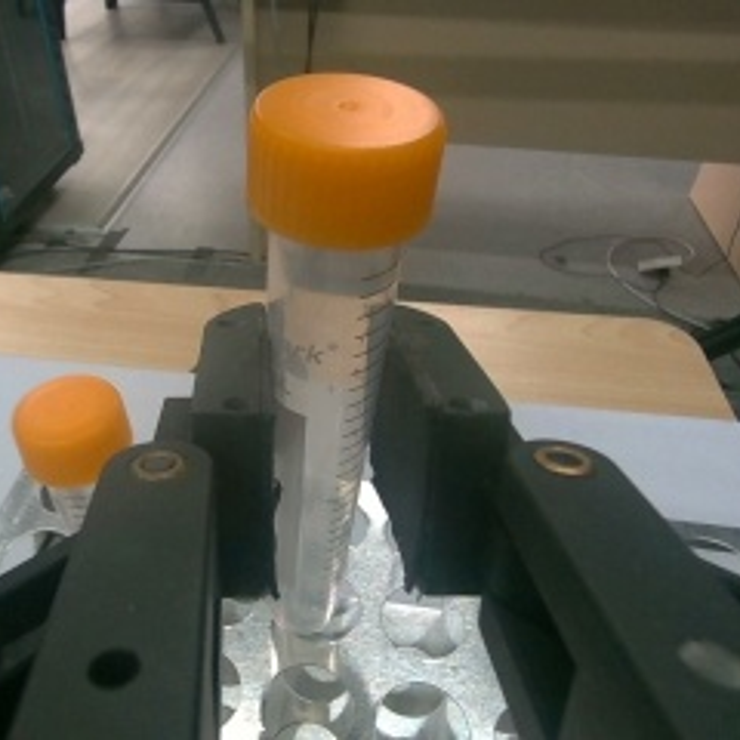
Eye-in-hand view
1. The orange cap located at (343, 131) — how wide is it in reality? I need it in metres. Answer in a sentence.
From the image, the width of the orange cap located at (343, 131) is estimated at 0.017 m.
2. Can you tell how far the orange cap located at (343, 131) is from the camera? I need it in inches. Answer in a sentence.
Looking through the camera, the orange cap located at (343, 131) is about 2.3 in away.
